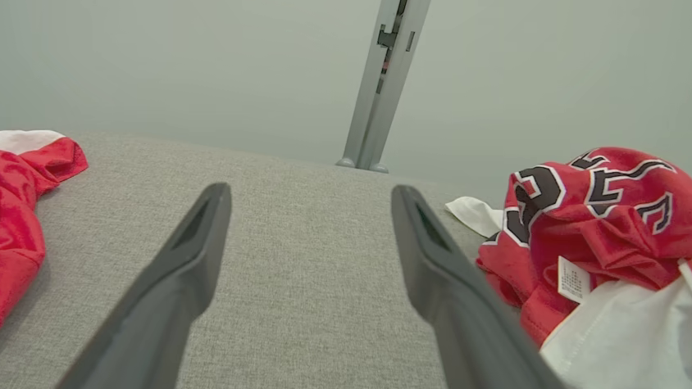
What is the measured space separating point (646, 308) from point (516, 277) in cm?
7.4

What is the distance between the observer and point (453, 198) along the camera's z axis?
1.536 ft

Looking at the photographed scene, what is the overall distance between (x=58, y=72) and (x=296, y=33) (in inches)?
16.83

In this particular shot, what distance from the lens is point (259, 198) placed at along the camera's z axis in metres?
0.362

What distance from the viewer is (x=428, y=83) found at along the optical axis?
0.750 metres

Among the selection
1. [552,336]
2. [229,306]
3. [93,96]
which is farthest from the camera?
[93,96]

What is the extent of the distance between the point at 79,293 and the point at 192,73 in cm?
53.8

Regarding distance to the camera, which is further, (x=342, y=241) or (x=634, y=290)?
(x=342, y=241)

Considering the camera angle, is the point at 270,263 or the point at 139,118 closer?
the point at 270,263

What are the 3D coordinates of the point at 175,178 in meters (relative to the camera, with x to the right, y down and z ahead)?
(-0.159, -0.015, 0.360)

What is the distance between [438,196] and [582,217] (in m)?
0.189

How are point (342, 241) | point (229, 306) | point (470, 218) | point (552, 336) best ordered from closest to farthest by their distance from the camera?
point (229, 306) → point (552, 336) → point (342, 241) → point (470, 218)

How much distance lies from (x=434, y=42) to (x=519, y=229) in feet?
1.645

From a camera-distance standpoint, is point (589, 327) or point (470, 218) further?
point (470, 218)

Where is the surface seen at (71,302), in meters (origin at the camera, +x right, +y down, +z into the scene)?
(-0.163, 0.065, 0.222)

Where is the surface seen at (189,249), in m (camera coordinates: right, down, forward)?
(-0.031, 0.011, 0.078)

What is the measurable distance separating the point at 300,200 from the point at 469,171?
569 mm

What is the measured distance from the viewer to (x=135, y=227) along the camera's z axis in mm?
288

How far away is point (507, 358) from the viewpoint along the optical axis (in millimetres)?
65

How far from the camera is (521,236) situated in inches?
11.95

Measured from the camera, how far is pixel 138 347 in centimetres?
6.2

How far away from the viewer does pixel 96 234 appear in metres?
0.272

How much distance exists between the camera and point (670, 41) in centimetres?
77.8
